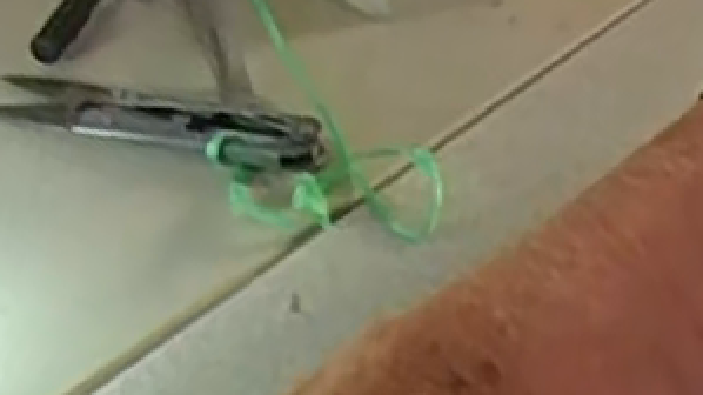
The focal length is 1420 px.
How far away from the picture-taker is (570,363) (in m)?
0.26

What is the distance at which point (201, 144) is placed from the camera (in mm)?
381

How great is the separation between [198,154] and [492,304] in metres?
0.13

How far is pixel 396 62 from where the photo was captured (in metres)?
0.42

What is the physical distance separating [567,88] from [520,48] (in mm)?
26

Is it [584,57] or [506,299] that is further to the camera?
[584,57]

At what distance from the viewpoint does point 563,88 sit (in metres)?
0.40

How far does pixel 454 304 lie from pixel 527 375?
0.02 metres

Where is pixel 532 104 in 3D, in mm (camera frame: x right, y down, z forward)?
(50, -26, 393)

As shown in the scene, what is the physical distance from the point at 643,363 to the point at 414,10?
0.19 metres

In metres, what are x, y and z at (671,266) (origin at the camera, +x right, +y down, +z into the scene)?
(0.063, 0.014, 0.282)

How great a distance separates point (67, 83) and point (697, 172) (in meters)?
0.19

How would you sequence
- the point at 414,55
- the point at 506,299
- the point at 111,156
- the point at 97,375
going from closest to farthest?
the point at 506,299, the point at 97,375, the point at 111,156, the point at 414,55

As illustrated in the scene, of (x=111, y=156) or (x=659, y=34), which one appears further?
(x=659, y=34)

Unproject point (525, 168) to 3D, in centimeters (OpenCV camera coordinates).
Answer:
(4.6, -0.8, 37.8)

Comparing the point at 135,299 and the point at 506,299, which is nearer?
the point at 506,299

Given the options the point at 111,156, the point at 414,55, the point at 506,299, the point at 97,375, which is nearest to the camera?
the point at 506,299

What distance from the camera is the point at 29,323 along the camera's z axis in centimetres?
33.7

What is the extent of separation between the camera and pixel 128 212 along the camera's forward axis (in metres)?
0.37

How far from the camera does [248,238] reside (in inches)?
14.01

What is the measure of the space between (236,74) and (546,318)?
6.68 inches

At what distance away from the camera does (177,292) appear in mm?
342

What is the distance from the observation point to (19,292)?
34.4 centimetres
